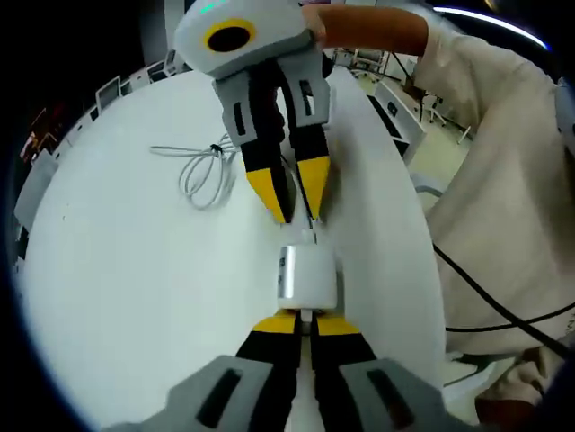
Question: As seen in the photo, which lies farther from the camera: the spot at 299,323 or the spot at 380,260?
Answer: The spot at 380,260

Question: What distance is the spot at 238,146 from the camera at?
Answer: 13.3 centimeters

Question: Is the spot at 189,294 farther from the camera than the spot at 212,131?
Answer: Nope

